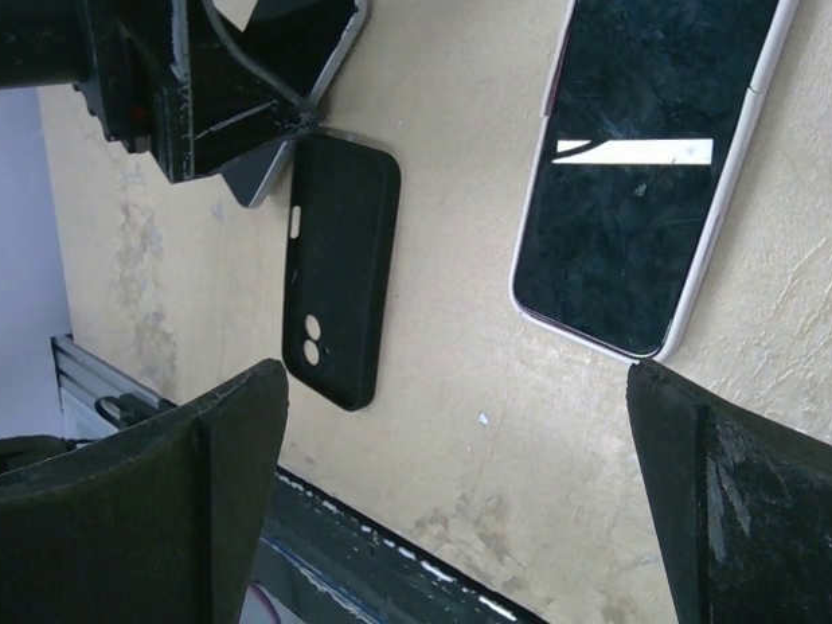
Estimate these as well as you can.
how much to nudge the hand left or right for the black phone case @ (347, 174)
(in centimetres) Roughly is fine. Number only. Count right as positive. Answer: -6
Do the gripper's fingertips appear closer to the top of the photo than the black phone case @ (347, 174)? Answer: no
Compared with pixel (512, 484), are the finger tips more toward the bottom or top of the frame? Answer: top
